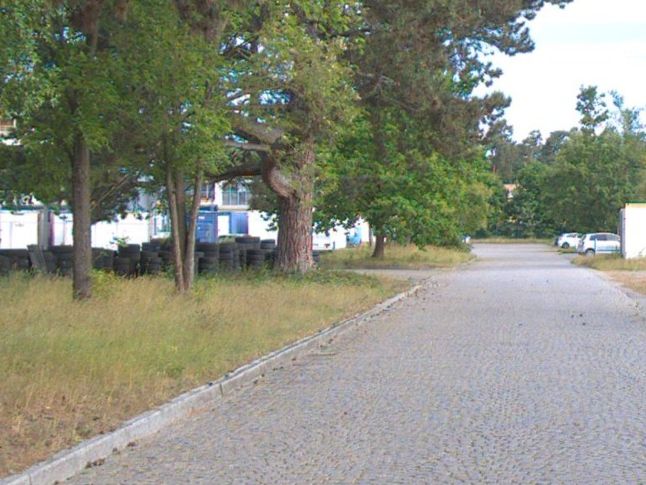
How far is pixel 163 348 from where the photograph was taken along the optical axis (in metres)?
14.1

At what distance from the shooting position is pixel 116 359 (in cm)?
1298

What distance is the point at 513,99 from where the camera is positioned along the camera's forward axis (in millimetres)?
41279

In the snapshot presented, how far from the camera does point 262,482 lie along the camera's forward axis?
8693 millimetres

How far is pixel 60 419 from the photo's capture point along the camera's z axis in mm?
10279

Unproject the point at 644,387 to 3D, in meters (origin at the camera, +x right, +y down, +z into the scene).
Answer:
(3.35, 1.45, 13.73)

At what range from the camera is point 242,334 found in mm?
17715

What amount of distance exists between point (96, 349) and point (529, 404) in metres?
4.18

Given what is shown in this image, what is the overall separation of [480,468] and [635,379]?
6.14 metres

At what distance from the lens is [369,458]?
932 centimetres

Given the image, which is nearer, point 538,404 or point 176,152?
point 538,404

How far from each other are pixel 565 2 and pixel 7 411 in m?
27.9

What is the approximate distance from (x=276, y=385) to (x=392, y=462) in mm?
5976

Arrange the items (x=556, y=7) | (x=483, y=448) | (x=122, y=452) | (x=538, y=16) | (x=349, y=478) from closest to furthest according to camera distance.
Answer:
1. (x=349, y=478)
2. (x=483, y=448)
3. (x=122, y=452)
4. (x=556, y=7)
5. (x=538, y=16)

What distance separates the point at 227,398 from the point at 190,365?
49cm

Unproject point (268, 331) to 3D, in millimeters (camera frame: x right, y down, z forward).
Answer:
(-738, 1184, 19035)

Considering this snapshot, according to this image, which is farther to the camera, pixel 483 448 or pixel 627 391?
pixel 627 391

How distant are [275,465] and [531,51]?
30.2 m

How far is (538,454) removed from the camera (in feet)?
30.5

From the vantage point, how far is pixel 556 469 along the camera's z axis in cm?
882

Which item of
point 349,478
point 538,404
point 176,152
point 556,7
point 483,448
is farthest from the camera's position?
point 556,7

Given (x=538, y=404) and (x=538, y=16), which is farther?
(x=538, y=16)

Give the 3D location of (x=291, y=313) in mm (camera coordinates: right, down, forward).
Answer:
(-501, 1134, 22581)
